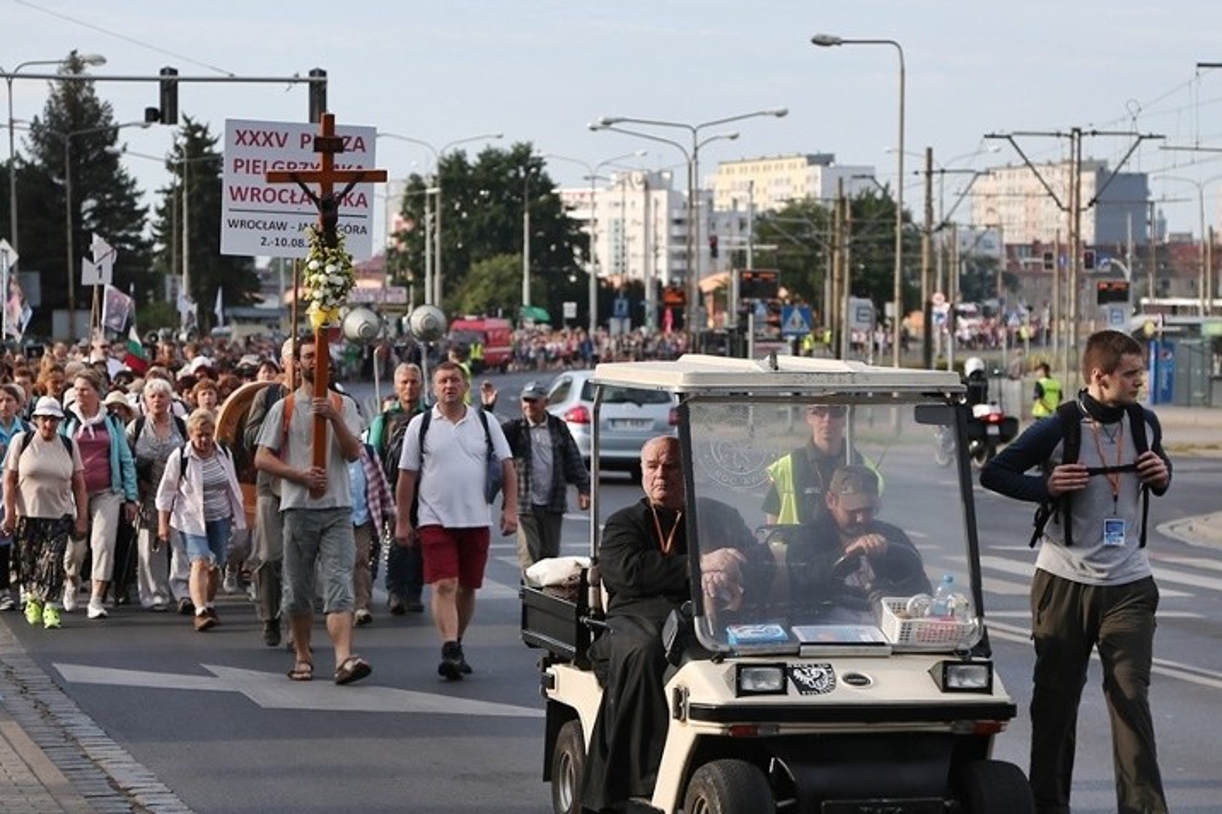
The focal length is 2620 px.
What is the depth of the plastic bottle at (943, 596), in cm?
886.7
